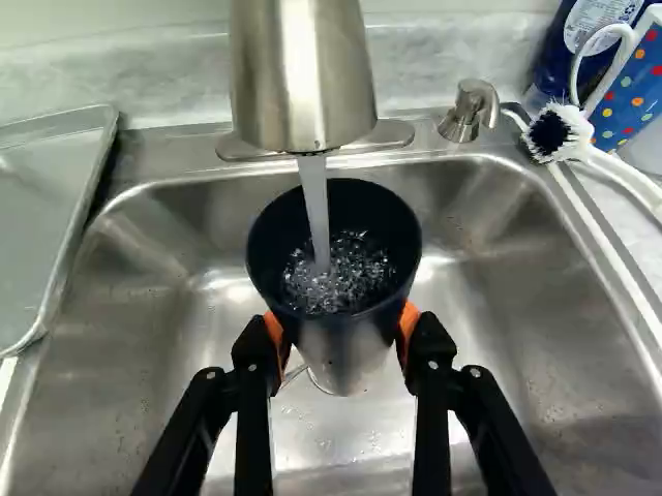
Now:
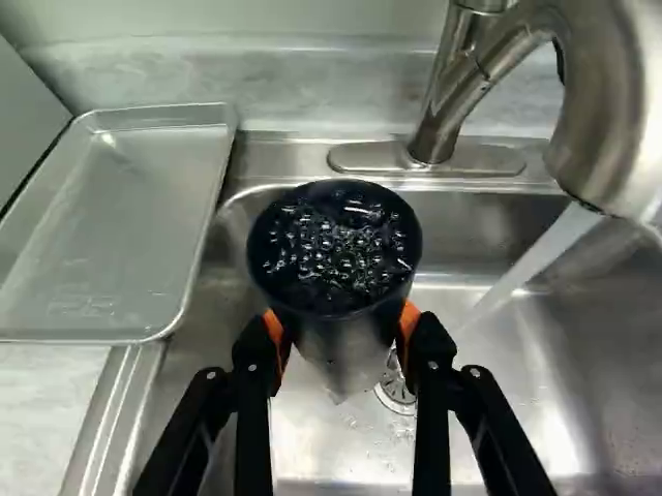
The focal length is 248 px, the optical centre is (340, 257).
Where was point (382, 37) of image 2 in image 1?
hidden
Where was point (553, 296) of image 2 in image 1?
[470, 260]
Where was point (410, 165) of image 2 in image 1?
hidden
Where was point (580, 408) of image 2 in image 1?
[503, 364]
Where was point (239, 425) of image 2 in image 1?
on the gripper
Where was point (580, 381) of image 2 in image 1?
[500, 338]
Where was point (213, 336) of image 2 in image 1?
[107, 344]
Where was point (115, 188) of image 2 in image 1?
out of view
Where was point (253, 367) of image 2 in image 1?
on the gripper
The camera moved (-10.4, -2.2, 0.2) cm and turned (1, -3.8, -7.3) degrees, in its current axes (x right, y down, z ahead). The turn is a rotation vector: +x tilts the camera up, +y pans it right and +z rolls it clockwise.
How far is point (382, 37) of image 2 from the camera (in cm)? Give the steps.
Match in image 1: hidden, so can't triangulate
Depth by eye ≈ 29.8 cm
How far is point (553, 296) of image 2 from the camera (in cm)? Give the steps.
Match in image 1: (470, 260)
Lens distortion: small
Corrected for the turn = (470, 260) rotated by (-1, 3.8, 7.3) degrees = (490, 283)
Shift in x = 490 - 553 = -63 px
Pixels from centre = 490 - 340 = 150 px
Depth = (focal length * move right - pixels from centre * move ahead) / shift = (248 * (-10.4) - 150 * 0.2) / (-63) = (-2579.2 - 30) / (-63) = -2609.2 / (-63) = 41.4 cm
